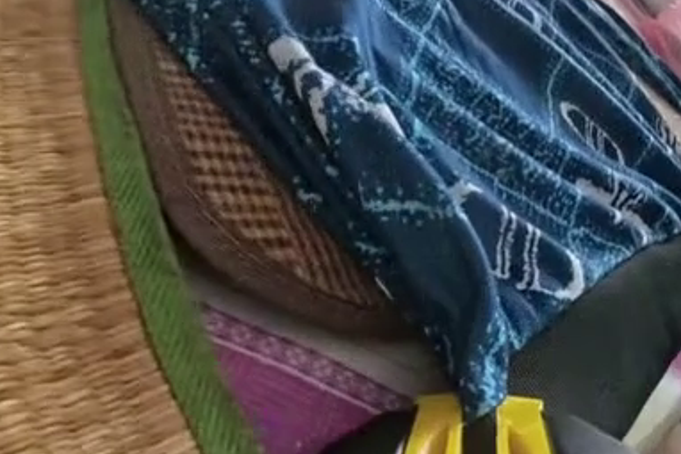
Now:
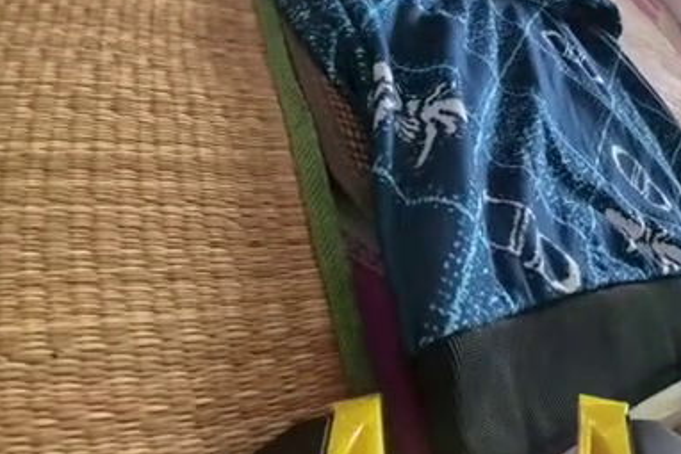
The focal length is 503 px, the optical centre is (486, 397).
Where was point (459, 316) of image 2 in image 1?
moved
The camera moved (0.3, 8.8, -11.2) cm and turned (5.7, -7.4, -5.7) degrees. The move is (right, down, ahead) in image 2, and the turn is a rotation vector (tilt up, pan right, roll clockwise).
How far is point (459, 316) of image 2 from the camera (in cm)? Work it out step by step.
Match in image 1: it moved, so can't triangulate
Estimated depth ≈ 29.4 cm
